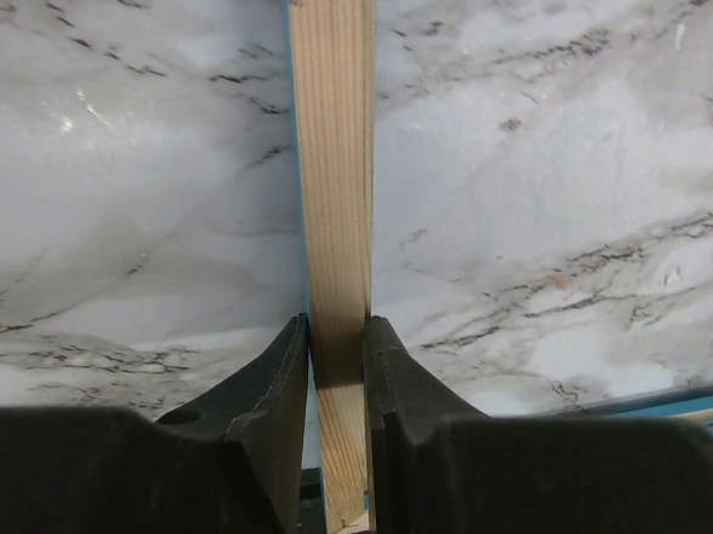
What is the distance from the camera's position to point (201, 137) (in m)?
0.118

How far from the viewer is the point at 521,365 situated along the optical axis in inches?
7.69

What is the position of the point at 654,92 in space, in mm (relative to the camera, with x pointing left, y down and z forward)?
(-87, -51, 135)

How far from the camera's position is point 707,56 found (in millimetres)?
132

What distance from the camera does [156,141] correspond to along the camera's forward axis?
117 millimetres

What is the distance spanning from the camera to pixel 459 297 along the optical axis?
16.7 centimetres

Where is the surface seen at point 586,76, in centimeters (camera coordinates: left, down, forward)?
(-6.3, -5.2, 12.9)

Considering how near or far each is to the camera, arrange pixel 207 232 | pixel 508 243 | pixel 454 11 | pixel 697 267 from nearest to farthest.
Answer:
pixel 454 11 < pixel 207 232 < pixel 508 243 < pixel 697 267

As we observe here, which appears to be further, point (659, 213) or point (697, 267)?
point (697, 267)

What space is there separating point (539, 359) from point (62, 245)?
0.176 metres

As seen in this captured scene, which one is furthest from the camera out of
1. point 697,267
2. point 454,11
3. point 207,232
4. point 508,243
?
point 697,267

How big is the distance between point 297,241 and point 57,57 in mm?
72

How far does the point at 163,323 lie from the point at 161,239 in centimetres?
3.0

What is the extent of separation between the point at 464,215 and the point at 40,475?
0.132m

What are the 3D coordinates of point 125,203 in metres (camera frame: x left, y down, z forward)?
(0.061, -0.017, 0.124)

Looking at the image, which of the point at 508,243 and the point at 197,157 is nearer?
the point at 197,157

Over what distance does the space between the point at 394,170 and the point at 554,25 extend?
0.179 ft

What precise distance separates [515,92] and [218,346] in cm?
11.9

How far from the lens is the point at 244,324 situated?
155 mm

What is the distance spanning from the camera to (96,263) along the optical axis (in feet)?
0.433

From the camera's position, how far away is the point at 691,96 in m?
0.139

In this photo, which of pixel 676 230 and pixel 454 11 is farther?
pixel 676 230

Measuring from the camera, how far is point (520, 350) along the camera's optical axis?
0.190m
